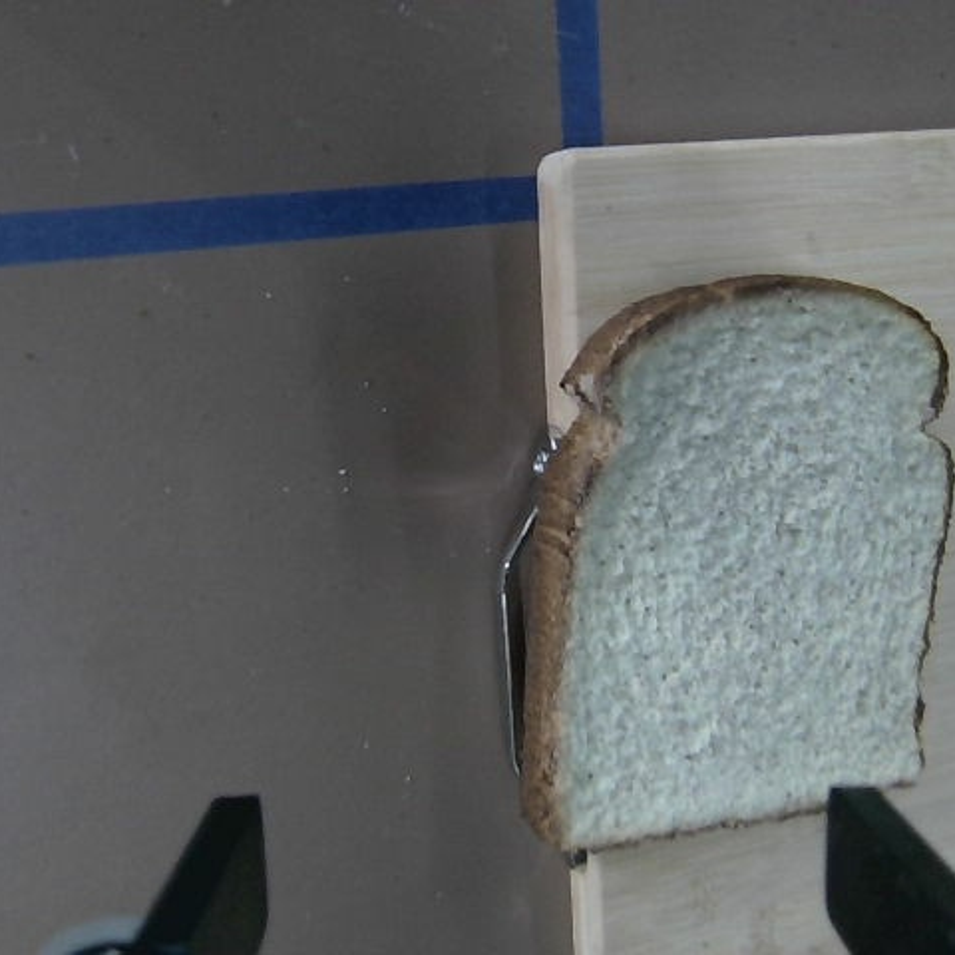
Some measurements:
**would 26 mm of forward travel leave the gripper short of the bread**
Yes.

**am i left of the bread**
Yes.

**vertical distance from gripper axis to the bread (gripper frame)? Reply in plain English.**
The TCP, moving up or down in the tool frame to center on the bread, needs to go 48 mm up.

